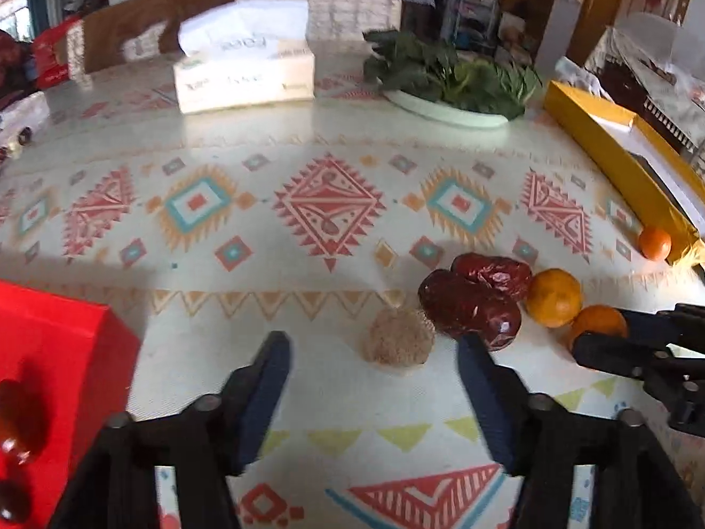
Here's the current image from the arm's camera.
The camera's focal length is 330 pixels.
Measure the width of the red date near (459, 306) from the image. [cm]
2.7 centimeters.
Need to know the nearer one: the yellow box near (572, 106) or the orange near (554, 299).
The orange.
